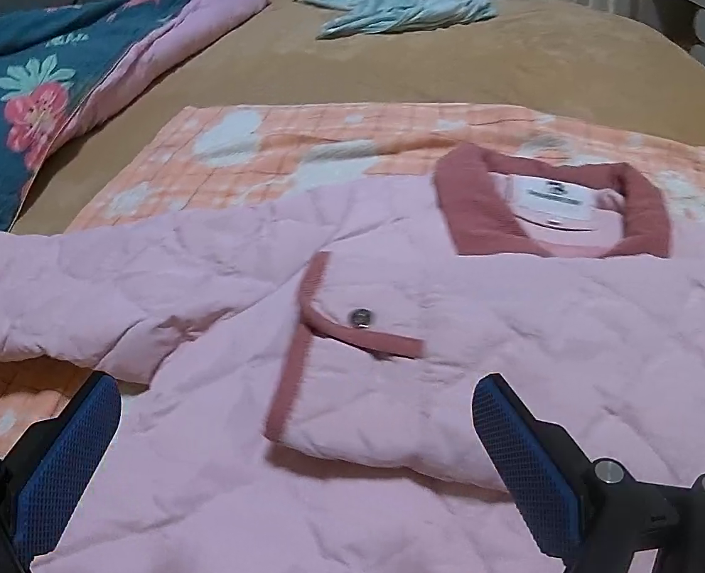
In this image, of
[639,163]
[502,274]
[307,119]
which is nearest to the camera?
[502,274]

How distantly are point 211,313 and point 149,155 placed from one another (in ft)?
1.150

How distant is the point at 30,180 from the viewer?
0.465m

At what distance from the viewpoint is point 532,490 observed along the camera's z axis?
3.18 inches

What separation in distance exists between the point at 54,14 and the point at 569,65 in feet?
3.654

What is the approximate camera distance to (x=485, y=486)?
0.653 feet

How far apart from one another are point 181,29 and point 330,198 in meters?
0.739

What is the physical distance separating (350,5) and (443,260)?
3.333 feet

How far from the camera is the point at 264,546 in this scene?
0.185 metres

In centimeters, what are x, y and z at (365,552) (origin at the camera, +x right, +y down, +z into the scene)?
(1.0, 12.9, 18.4)

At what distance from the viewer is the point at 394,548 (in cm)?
18.5

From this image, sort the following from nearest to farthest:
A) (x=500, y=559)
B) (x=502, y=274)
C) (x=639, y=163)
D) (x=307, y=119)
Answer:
1. (x=500, y=559)
2. (x=502, y=274)
3. (x=639, y=163)
4. (x=307, y=119)

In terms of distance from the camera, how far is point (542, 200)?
0.375 m

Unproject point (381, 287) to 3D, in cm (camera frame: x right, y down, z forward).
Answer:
(1.8, 0.1, 27.2)

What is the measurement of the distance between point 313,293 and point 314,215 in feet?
0.393

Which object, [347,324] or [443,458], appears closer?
[443,458]

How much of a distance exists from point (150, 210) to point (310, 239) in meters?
0.213

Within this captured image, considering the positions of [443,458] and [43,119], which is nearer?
[443,458]

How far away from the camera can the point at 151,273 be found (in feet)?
1.028

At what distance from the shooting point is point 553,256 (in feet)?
1.045

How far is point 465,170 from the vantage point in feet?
1.262

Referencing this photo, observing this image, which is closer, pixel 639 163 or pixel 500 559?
pixel 500 559

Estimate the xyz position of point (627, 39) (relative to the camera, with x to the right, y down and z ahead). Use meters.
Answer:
(0.796, -0.653, 0.889)
